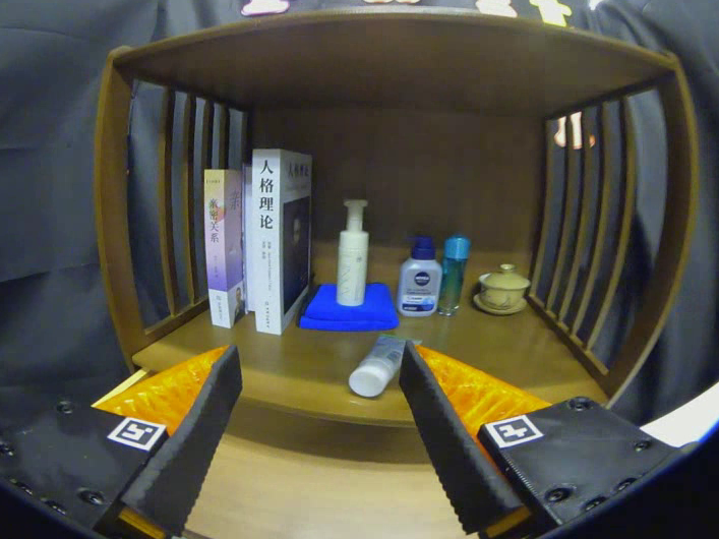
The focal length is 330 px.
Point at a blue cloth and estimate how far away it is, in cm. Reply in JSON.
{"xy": [328, 316], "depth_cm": 43.0}
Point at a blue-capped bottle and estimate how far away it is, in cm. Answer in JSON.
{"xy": [455, 245], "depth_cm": 44.8}
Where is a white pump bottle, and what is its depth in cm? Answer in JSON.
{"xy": [351, 265], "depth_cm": 47.8}
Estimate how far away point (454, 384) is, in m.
0.10
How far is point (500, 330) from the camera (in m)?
0.41
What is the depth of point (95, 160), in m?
0.27
